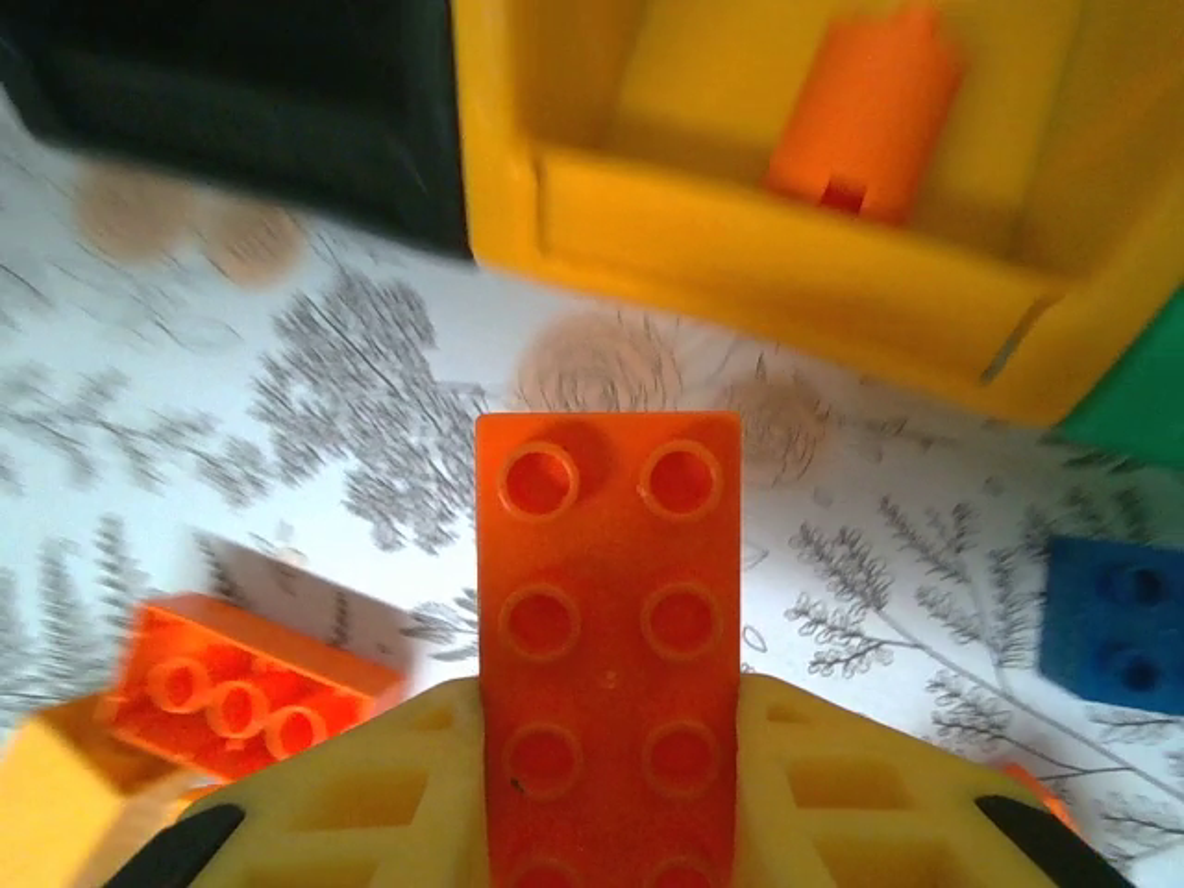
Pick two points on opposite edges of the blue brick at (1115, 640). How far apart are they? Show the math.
Actual span ≈ 3.1 cm
Edge pixels: (1108, 703), (1126, 544)
Span in the image = √((1126 − 1108)² + (703 − 544)²) = 160 px
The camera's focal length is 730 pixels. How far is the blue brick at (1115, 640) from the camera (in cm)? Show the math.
Depth = focal length × actual span ÷ span in the image = 730 × 3.1 ÷ 160 = 14.1 cm
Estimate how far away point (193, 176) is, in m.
0.17
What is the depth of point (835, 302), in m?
0.13
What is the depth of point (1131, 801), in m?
0.15
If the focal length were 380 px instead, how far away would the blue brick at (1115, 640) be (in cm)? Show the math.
Depth = focal length × actual span ÷ span in the image = 380 × 3.1 ÷ 160 = 7.4 cm
